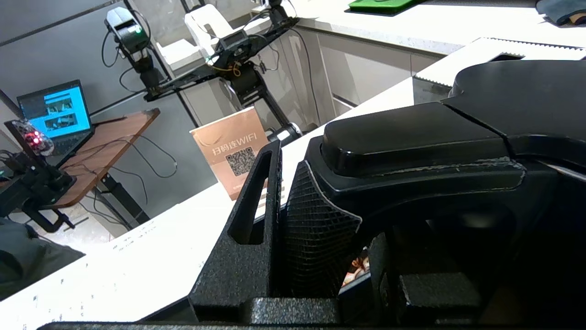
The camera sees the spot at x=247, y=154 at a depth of 484 mm.
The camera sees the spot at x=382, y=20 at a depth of 1132 mm.
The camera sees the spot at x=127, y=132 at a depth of 1107 mm.
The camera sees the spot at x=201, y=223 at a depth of 517 mm.
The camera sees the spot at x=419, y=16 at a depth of 1039 mm.
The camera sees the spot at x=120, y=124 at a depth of 1179 mm.
